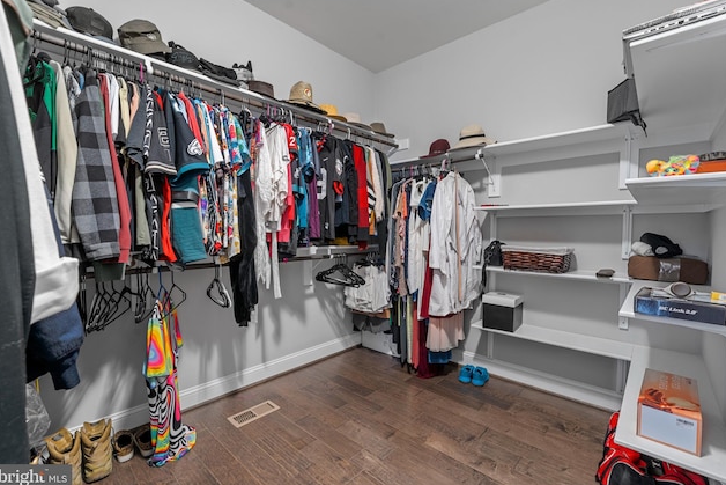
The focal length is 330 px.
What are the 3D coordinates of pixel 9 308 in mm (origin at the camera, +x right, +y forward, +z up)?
(-347, 318, -65)

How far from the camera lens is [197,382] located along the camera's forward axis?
2230 mm

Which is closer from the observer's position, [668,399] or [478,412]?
[668,399]

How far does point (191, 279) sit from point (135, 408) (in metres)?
0.82

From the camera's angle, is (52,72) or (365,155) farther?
(365,155)

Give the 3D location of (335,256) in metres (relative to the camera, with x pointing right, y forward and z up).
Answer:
(-0.25, 2.92, -0.13)

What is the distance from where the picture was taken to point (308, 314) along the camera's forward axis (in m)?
2.92

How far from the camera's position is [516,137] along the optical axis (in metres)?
2.62

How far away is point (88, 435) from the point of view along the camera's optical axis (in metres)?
1.61

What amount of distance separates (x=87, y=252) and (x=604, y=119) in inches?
119

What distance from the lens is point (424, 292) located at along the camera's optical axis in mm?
2565

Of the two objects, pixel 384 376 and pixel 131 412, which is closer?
pixel 131 412

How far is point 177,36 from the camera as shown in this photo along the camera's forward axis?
2112 mm

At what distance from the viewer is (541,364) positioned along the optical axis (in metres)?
2.52

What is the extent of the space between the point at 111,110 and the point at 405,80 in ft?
8.84

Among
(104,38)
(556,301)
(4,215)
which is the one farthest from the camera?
(556,301)

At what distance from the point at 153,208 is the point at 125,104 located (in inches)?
18.9

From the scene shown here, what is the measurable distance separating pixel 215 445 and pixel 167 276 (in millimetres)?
1046

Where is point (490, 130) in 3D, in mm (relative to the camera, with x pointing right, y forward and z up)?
(1080, 2766, 948)

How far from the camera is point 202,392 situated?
2237mm

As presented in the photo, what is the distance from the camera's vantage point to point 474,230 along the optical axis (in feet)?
8.63

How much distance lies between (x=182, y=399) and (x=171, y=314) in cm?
70

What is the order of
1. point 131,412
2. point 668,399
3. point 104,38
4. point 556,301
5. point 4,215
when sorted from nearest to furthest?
1. point 4,215
2. point 668,399
3. point 104,38
4. point 131,412
5. point 556,301
